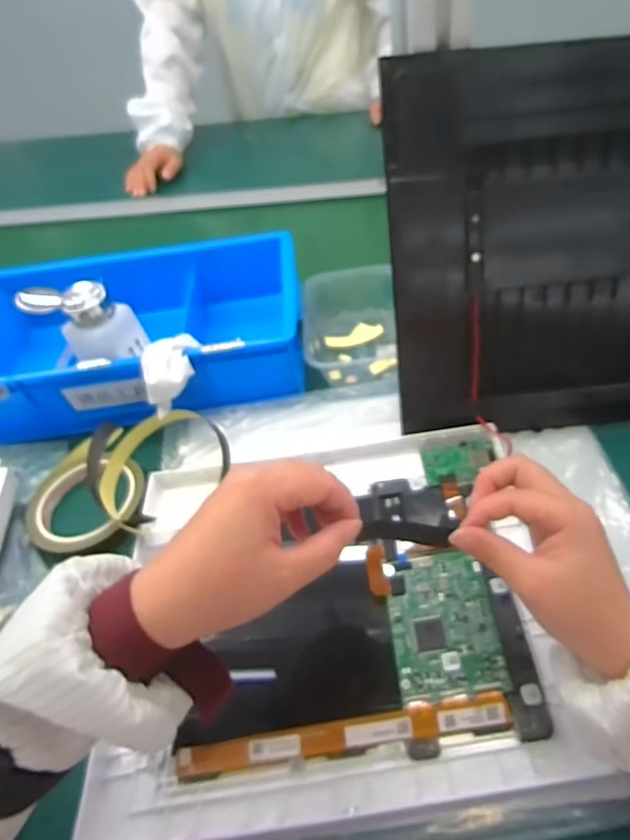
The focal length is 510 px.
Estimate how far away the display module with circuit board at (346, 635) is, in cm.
37.4
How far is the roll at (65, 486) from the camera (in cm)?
45.7
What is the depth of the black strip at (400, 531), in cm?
27.6
